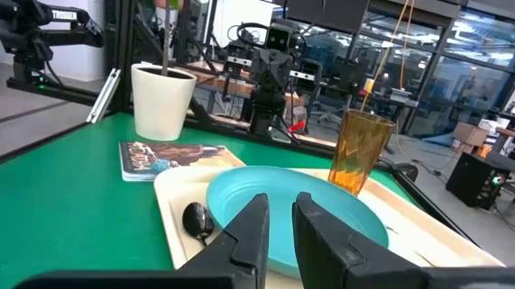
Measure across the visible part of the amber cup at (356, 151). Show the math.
True size: about 7.2 cm
Edges: (337, 145), (377, 159)
Size in the image = sqrt((377 - 337)^2 + (159 - 145)^2) = 42 px
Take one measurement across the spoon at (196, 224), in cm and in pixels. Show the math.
True size: about 3.4 cm
Edges: (189, 234), (208, 212)
Size in the image = sqrt((208 - 189)^2 + (234 - 212)^2) = 29 px
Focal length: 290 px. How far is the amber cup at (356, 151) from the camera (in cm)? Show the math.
Distance = focal length * true size / size in the image = 290 * 7.2 / 42 = 49.7 cm
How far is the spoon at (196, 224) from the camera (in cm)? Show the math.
Distance = focal length * true size / size in the image = 290 * 3.4 / 29 = 34.0 cm
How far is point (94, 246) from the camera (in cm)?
30.6
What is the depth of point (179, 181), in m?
0.47
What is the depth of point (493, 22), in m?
4.10
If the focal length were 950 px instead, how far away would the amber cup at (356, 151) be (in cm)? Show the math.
Distance = focal length * true size / size in the image = 950 * 7.2 / 42 = 162.9 cm
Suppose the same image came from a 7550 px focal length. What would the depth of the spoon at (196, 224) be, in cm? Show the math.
Distance = focal length * true size / size in the image = 7550 * 3.4 / 29 = 885.2 cm
